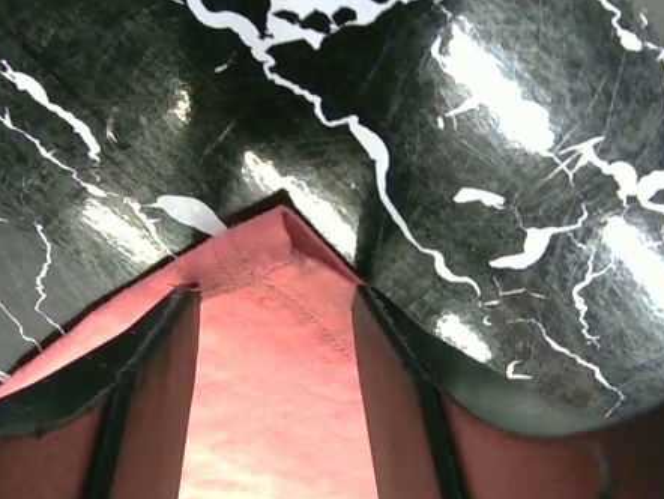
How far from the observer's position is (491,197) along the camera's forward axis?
13.5cm

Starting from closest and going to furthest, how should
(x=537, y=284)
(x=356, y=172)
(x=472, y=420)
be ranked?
(x=472, y=420), (x=356, y=172), (x=537, y=284)

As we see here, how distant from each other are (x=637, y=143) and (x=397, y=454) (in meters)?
0.081

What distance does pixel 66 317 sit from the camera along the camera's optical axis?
0.163m

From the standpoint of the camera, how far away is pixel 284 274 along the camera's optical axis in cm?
15.0

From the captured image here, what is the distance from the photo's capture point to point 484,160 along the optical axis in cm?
12.9

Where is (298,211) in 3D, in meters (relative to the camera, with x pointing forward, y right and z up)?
(0.138, -0.008, 0.009)

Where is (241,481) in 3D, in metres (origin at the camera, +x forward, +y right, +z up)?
(0.216, -0.033, -0.084)

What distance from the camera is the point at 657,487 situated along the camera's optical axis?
1.53 inches

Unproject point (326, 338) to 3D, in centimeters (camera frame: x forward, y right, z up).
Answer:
(16.6, -0.2, -2.5)

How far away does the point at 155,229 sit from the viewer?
141 millimetres

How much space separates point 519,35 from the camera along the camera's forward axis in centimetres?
11.1

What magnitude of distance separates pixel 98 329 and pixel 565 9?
138 millimetres

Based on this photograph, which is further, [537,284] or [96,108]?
[537,284]

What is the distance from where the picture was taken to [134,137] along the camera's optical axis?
0.409 ft

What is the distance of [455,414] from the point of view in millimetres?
73

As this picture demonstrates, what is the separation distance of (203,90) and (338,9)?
3.2cm

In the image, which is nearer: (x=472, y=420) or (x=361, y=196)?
(x=472, y=420)

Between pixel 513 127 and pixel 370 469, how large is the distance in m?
0.135

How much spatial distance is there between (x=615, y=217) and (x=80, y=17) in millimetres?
123

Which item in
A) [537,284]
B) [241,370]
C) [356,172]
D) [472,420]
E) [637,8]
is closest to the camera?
[472,420]

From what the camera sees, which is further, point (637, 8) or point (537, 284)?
point (537, 284)

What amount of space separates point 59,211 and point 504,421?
4.48 inches
